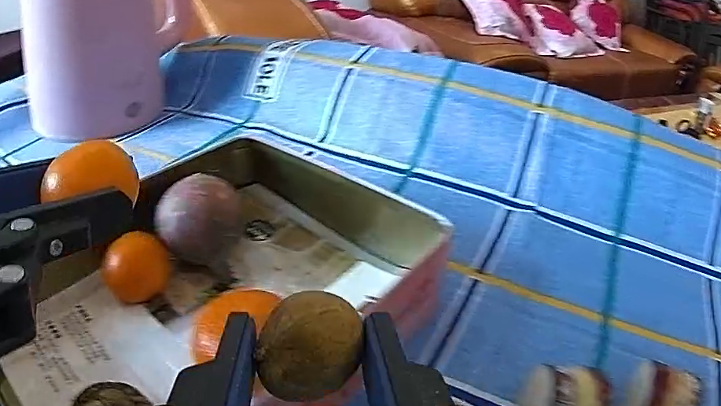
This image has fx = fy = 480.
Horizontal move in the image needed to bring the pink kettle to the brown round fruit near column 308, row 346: right.
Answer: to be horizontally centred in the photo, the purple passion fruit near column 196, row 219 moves right.
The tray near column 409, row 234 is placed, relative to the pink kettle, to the right in this shot.
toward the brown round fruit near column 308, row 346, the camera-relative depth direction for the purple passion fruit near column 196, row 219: closer
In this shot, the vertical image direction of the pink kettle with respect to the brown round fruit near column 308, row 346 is up.
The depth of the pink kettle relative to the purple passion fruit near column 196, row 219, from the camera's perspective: farther.
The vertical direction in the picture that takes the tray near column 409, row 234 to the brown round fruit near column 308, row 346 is down.
